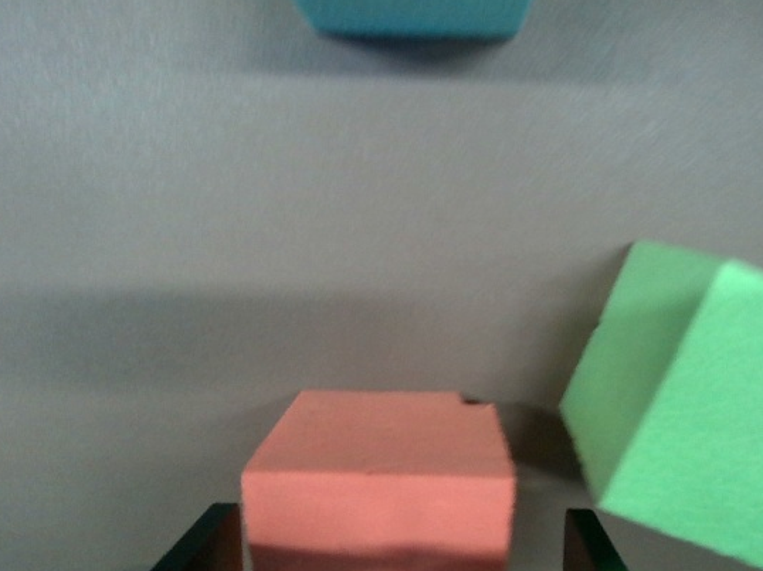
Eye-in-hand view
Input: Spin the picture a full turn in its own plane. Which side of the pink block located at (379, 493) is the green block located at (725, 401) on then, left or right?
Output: Right.
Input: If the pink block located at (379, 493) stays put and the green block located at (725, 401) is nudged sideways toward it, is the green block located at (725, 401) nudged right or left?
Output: Left.
